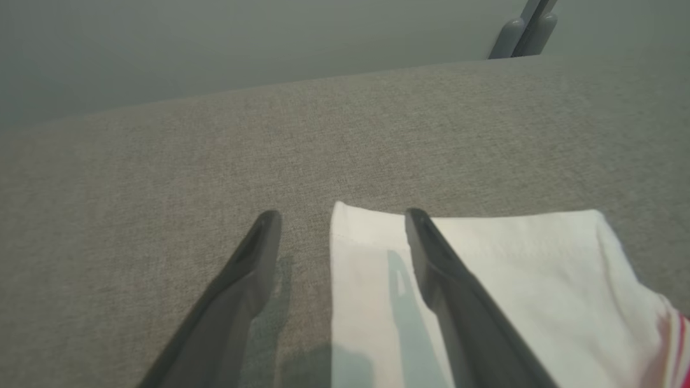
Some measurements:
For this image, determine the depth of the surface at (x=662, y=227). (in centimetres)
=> 16.5 centimetres
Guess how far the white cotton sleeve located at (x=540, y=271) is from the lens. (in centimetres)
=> 14.3 centimetres
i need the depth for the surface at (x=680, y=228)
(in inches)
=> 6.5 inches
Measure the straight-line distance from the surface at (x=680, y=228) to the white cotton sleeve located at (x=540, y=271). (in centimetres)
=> 10.2 centimetres
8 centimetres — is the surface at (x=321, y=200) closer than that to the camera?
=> Nope
